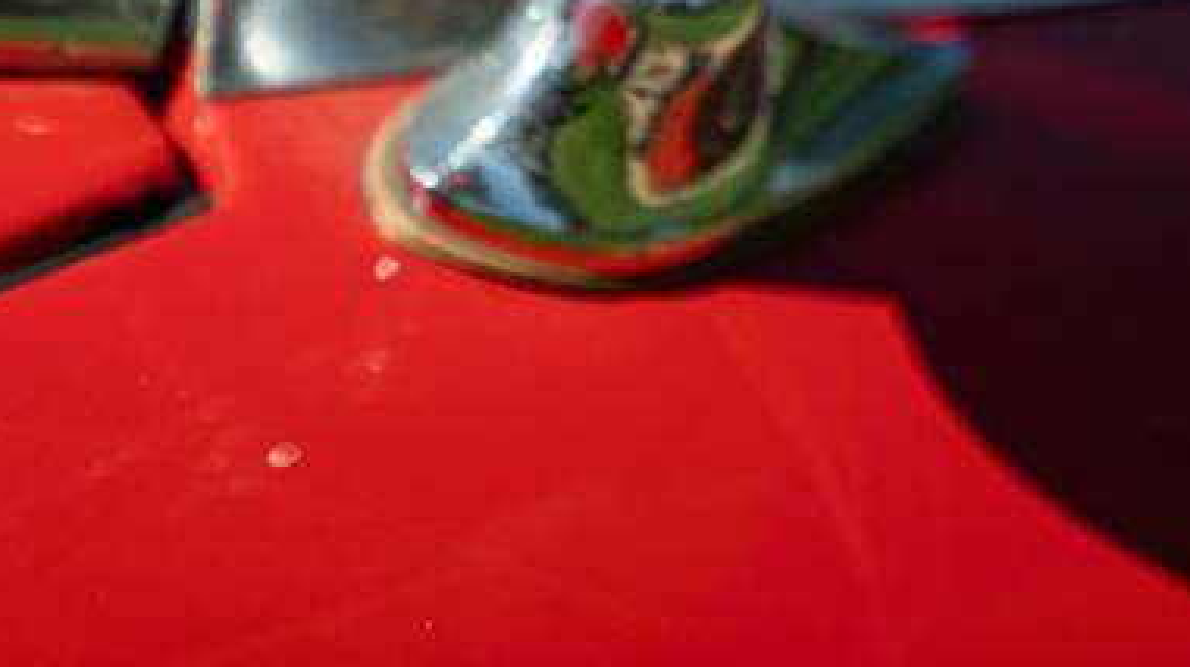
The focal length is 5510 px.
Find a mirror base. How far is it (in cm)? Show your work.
Location: (646, 111)
Opposite edges: (364, 180), (953, 42)
Span in pixels = √((953 − 364)² + (180 − 42)²) = 605 px
Actual span ≈ 6.3 cm
Distance = focal length × actual span / span in pixels = 5510 × 6.3 / 605 = 57.4 cm
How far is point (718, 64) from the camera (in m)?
0.581
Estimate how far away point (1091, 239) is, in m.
0.601
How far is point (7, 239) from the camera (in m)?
0.562
